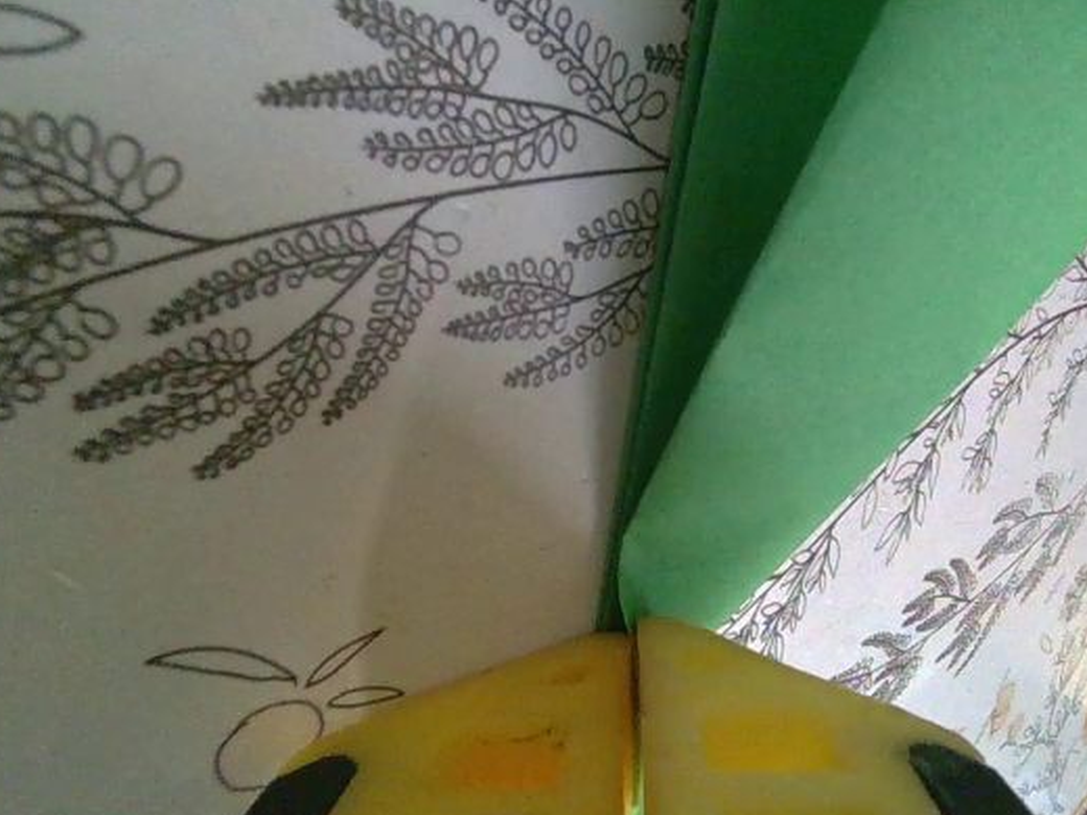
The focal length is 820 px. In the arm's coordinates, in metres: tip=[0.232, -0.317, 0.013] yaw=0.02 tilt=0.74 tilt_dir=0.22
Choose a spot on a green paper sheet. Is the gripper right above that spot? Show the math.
Green paper sheet: pixel (1077, 5)
Where the gripper would land: (627, 659)
Gap right in the image ≈ 0.018 m
Gap up in the image ≈ 0.068 m
Image right, in the arm's axes = (cos(yaw), sin(yaw)) = (cos(0.02), sin(0.02)) = (1.000, 0.020)
Image up, in the arm's axes = (-sin(yaw), cos(yaw)) = (-0.020, 1.000)
Move = gap right × image right + gap up × image up = 0.018 × (1.000, 0.020) + 0.068 × (-0.020, 1.000) = (0.017, 0.068) m
New position = tip + move = (0.232, -0.317) + (0.017, 0.068) = (0.249, -0.249) m
Length of the move = √(0.017² + 0.068²) = 0.070 m
Lined up (within 0.02 m)? 0.070 ≥ 0.02, so no
